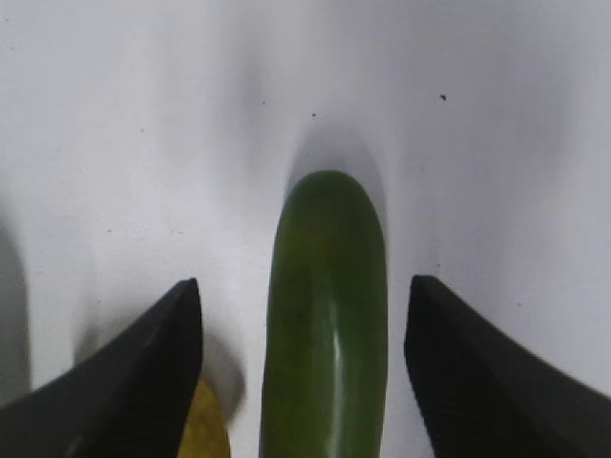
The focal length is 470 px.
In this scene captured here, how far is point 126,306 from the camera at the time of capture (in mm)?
196

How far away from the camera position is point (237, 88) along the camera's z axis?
174 millimetres

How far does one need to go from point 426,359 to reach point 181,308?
0.179ft

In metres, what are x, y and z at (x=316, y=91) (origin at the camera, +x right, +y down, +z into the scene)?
(0.003, -0.044, 0.172)

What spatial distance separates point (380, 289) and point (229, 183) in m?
0.070

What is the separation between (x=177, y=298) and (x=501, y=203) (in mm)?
127

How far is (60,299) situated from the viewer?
197mm

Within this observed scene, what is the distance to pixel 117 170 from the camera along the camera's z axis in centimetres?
18.3

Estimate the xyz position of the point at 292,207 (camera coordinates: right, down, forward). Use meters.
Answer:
(-0.005, -0.001, 0.155)

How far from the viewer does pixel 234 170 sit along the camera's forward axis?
0.180 meters

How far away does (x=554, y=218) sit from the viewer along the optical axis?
0.580ft

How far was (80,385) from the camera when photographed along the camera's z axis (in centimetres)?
7.3

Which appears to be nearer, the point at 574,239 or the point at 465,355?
the point at 465,355

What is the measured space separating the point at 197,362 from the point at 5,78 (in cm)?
13.9

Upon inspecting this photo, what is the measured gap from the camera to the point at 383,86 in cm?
17.0

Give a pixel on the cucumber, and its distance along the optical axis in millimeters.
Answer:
(325, 325), 152 millimeters

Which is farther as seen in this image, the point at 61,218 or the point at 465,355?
the point at 61,218

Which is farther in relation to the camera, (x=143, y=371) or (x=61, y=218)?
(x=61, y=218)
